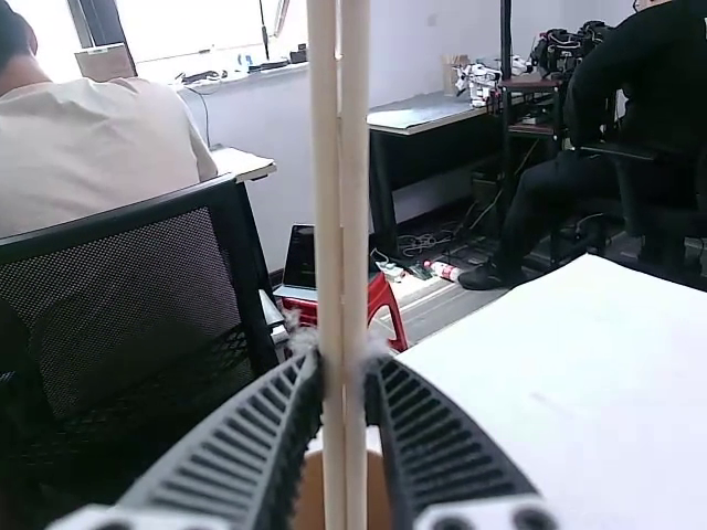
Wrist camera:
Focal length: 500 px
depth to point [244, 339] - 32.6 inches.
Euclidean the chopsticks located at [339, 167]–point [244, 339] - 29.5 inches.
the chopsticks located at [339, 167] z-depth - 4.5 inches.
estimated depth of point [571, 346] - 22.1 inches.
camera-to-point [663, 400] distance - 18.5 inches.
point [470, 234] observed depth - 98.4 inches.
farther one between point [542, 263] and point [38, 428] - Point [542, 263].
